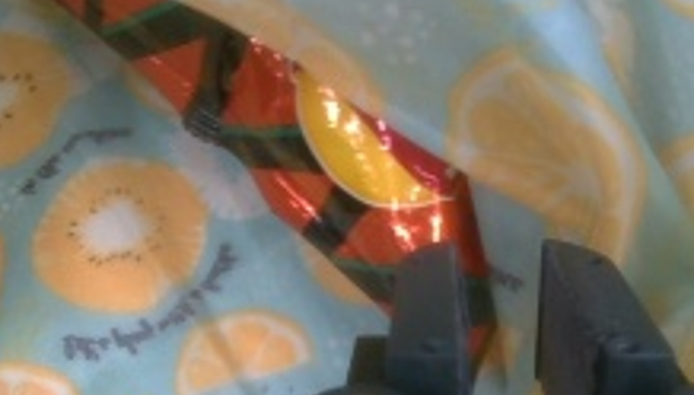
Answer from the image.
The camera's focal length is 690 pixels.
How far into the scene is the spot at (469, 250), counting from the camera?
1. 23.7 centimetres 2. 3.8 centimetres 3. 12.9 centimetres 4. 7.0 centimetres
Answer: 3
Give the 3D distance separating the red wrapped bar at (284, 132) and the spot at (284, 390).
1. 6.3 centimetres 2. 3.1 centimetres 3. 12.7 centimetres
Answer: 1
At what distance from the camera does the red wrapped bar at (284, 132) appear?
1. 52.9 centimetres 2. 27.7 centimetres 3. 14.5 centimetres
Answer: 3
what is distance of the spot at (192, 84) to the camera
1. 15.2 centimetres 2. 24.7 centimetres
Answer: 1
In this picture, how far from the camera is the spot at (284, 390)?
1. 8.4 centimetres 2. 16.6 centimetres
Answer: 2
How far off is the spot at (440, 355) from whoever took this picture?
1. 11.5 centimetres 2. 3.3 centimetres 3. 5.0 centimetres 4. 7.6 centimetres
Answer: 4
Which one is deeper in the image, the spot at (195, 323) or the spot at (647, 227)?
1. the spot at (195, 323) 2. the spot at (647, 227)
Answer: 1
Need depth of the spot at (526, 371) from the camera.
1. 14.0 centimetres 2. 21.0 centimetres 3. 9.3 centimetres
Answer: 1
